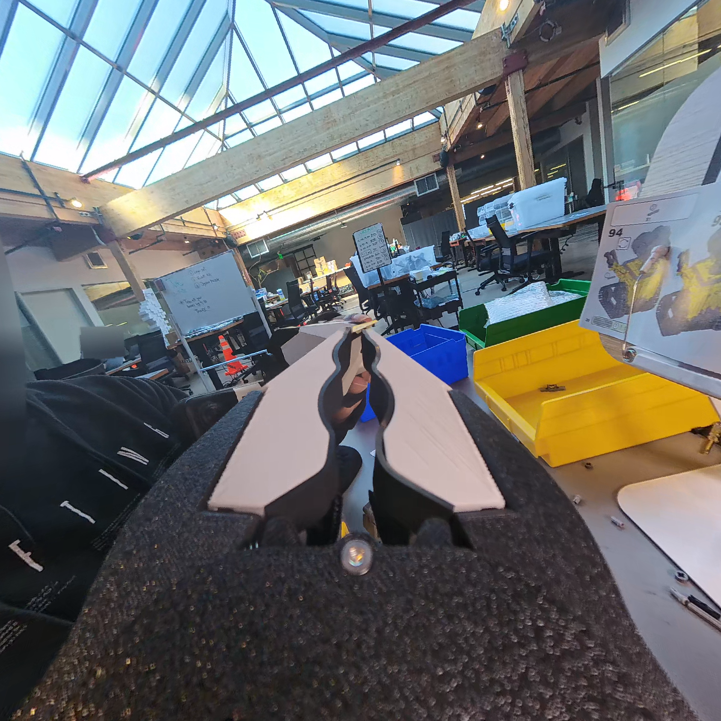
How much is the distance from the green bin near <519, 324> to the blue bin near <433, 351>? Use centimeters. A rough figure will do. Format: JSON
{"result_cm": 19}
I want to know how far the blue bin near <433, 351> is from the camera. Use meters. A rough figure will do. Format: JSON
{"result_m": 0.63}
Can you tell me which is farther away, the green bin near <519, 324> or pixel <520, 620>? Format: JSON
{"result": "green bin near <519, 324>"}
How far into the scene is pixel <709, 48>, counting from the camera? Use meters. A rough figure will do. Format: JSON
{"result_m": 3.28}
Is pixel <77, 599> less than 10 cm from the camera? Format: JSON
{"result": false}
